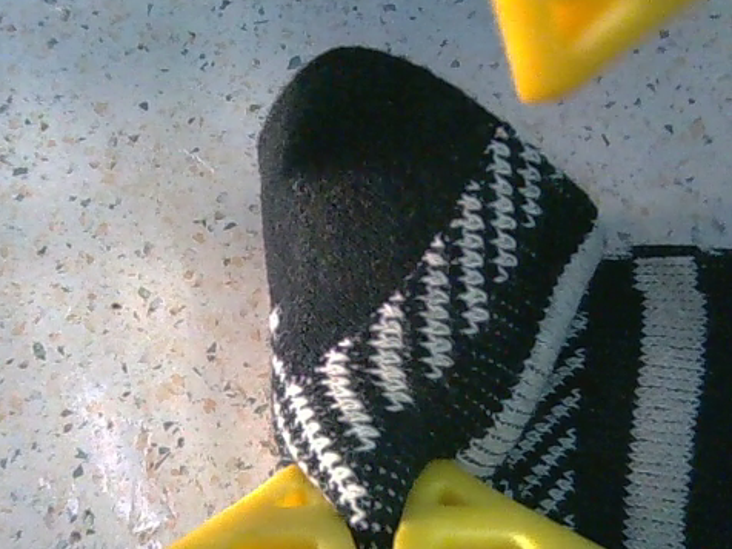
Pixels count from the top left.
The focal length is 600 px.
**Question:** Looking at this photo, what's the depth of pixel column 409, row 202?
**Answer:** 8.6 cm

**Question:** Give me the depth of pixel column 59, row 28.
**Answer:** 16.4 cm

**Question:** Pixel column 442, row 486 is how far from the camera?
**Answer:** 8.2 cm

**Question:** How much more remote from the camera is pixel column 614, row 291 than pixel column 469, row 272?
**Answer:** 3.3 cm

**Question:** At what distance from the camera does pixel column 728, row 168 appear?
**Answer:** 13.6 cm

